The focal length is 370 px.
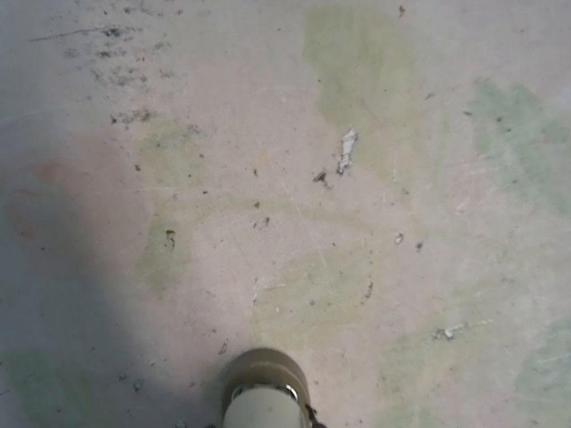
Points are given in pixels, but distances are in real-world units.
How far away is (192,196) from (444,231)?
0.245ft

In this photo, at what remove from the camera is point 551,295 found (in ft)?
0.36

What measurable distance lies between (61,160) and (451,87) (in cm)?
11.5

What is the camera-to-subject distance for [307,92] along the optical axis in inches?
4.13

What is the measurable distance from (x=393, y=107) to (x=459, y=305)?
0.189 ft

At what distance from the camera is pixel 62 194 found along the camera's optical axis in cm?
11.1

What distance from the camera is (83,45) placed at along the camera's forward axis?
0.10 m

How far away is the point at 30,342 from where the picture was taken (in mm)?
119

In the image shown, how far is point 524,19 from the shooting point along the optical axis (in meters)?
0.10

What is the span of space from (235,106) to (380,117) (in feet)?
0.14

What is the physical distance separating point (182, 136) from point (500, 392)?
0.398 feet

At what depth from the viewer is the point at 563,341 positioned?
0.11 metres

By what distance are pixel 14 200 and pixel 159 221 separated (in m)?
0.05

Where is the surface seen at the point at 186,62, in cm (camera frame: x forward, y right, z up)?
(10.5, -2.9, 4.0)

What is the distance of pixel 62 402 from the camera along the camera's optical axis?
0.400 feet

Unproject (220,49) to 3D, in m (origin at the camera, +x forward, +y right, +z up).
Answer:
(0.104, -0.019, 0.043)

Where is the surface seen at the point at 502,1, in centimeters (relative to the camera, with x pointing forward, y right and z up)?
(10.0, 5.5, 5.1)

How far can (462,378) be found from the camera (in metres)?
0.12
